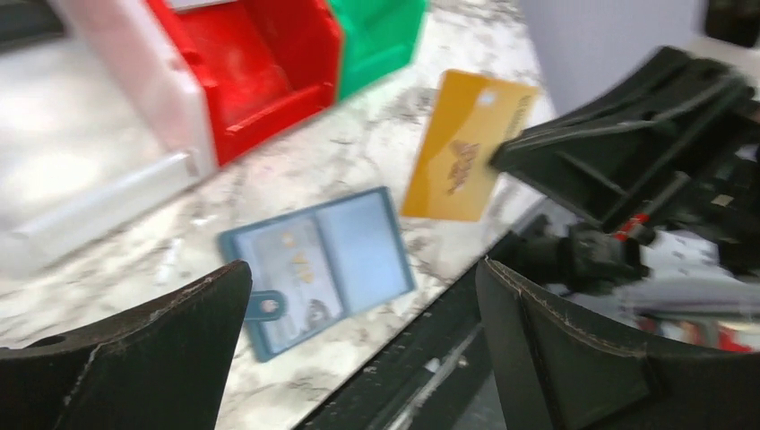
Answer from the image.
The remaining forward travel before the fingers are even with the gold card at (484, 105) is 0.09 m.
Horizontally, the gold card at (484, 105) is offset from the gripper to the right.
